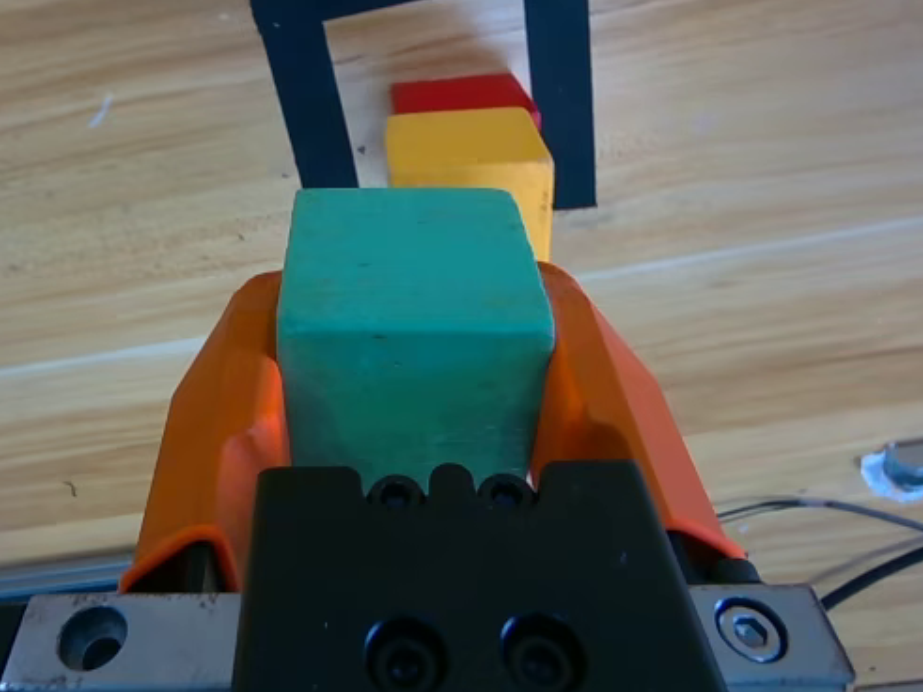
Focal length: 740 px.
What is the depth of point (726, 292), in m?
0.280
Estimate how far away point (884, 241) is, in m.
0.269
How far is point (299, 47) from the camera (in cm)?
23.6
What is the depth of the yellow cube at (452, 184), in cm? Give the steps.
Actual size ≈ 3.7 cm
Edge pixels: (391, 184), (551, 184)
Size in the image = 551 - 391 = 160 px
Distance from the camera = focal length * actual size / size in the image = 740 * 3.7 / 160 = 17.1 cm
